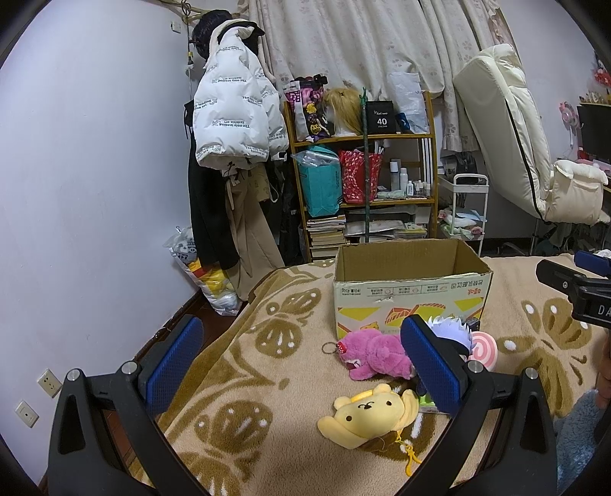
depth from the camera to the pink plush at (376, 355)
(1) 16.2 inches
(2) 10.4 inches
(2) 10.4 inches
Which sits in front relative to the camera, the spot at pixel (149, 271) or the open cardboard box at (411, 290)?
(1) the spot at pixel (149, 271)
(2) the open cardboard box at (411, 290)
(2) the open cardboard box at (411, 290)
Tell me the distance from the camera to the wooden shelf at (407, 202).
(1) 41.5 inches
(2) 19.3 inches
(1) 41.5 inches
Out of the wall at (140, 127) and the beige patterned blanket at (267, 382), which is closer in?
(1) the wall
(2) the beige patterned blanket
(2) the beige patterned blanket
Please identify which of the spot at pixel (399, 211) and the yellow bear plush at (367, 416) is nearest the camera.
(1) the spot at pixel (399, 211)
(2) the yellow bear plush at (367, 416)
(2) the yellow bear plush at (367, 416)
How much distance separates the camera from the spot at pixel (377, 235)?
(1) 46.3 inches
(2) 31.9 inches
(1) 46.3 inches
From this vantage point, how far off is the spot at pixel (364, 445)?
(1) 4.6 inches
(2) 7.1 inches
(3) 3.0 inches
(2) 7.1 inches
